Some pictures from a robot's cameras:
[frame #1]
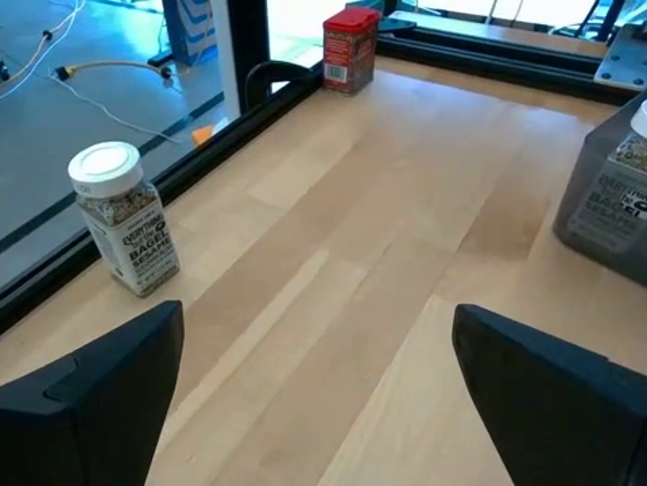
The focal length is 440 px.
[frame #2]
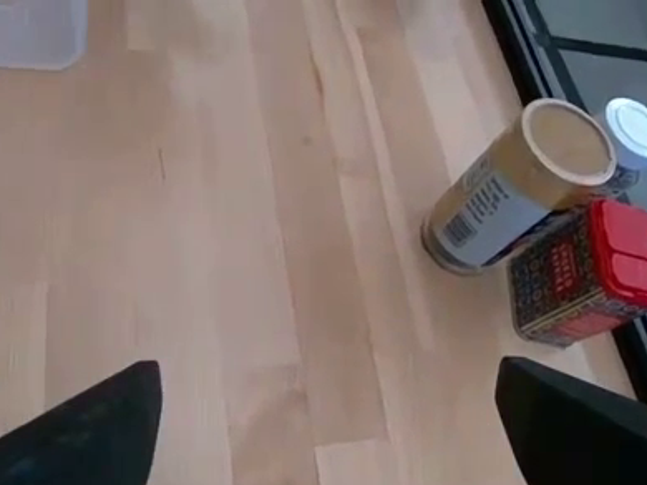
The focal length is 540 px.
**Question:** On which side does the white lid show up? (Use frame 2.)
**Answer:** right

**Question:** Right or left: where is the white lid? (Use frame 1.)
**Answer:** left

